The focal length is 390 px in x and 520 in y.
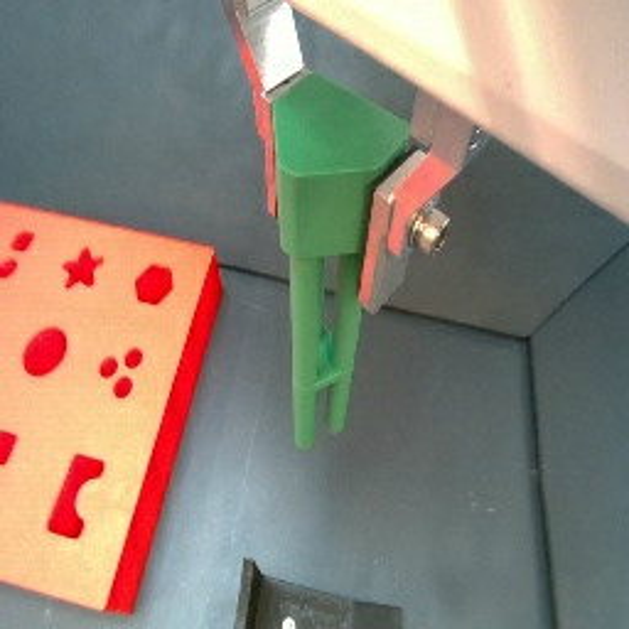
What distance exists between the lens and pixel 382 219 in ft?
0.372

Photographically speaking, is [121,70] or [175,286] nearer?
[175,286]

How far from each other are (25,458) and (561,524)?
1.344 feet

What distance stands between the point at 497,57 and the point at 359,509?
296mm

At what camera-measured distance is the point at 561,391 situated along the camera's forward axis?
0.336 metres

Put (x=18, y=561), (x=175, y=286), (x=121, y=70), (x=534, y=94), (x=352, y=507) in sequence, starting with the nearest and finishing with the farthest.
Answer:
(x=534, y=94)
(x=18, y=561)
(x=352, y=507)
(x=175, y=286)
(x=121, y=70)

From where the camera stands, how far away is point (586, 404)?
317 millimetres

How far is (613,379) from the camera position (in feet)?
1.013

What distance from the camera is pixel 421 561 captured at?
30.2cm

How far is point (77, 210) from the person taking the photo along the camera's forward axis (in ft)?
1.384

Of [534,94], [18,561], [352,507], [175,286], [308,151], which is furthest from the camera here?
[175,286]

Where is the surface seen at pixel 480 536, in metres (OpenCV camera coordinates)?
(0.141, 0.134, 0.310)

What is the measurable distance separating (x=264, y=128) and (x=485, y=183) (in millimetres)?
276

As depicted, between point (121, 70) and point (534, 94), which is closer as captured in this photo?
point (534, 94)

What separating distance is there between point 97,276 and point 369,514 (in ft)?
0.945

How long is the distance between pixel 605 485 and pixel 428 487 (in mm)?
128

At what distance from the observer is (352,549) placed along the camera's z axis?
12.03 inches

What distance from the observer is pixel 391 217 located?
4.44 inches

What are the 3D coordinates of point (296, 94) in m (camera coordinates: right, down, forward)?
(-0.004, -0.059, 0.134)

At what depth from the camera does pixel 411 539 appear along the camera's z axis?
30.9 cm

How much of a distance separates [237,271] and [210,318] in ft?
0.186

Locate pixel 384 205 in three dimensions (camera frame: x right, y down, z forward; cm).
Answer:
(2.2, -2.4, 11.1)

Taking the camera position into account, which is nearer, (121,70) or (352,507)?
(352,507)
